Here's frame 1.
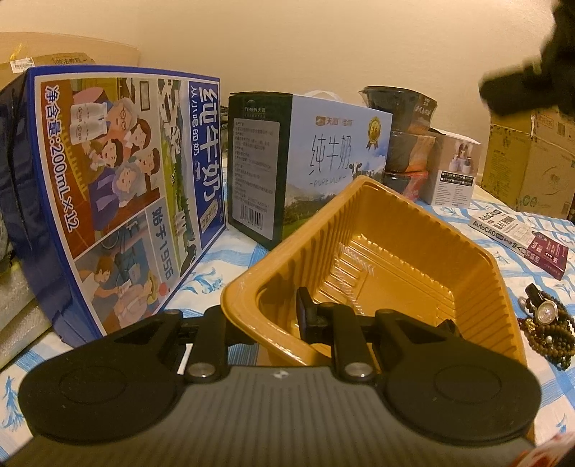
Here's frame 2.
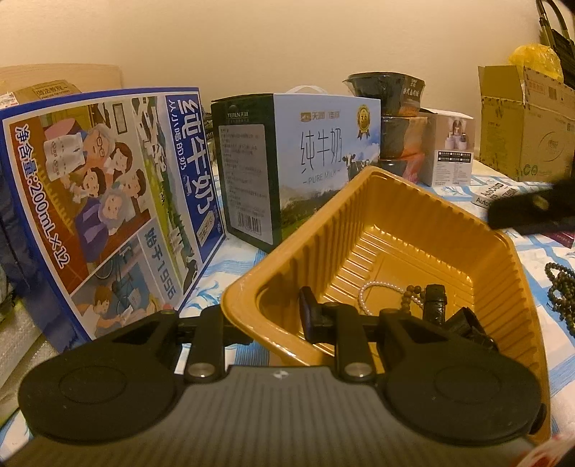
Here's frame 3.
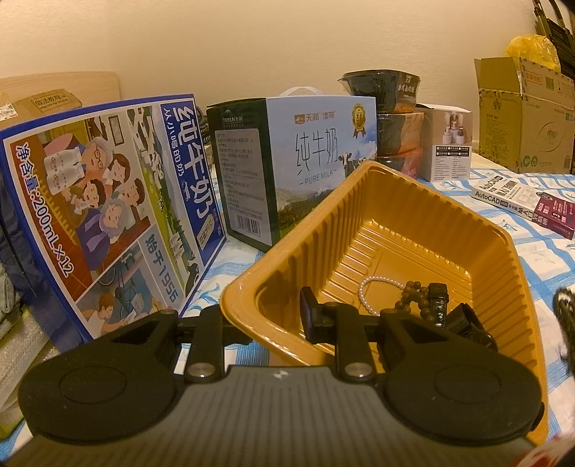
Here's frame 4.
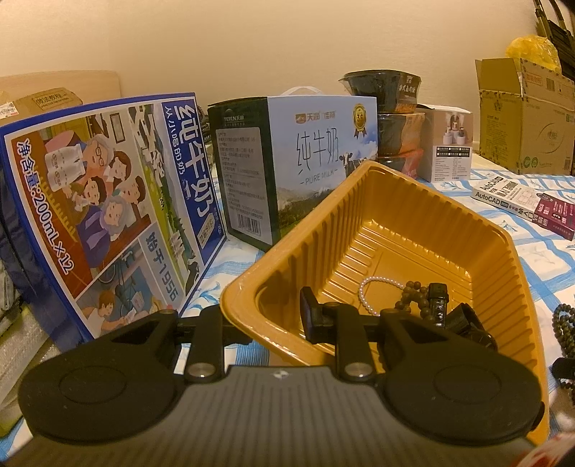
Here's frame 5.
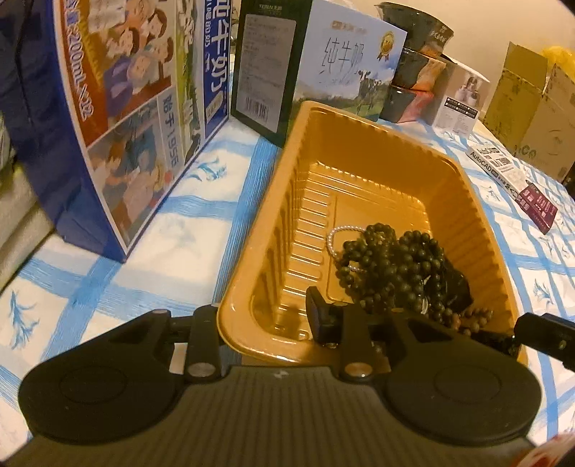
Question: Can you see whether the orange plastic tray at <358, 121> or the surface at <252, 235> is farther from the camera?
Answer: the orange plastic tray at <358, 121>

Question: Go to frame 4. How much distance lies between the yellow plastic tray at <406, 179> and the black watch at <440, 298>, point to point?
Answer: approx. 15.7 cm

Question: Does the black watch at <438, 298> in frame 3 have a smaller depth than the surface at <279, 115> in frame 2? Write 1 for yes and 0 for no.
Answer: 1

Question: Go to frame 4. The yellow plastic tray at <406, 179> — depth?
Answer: approx. 28.8 cm

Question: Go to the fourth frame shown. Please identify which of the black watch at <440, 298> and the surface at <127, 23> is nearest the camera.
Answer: the black watch at <440, 298>

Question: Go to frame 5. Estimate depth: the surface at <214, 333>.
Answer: approx. 8.0 cm

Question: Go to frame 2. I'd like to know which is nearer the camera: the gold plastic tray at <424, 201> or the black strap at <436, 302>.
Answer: the black strap

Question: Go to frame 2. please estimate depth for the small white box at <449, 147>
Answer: approx. 53.0 cm

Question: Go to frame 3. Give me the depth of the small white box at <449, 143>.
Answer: approx. 53.0 cm

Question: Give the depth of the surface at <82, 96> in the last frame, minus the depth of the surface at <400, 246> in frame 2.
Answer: -18.6 cm

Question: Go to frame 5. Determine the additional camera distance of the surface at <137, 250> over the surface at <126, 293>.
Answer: approx. 3.0 cm

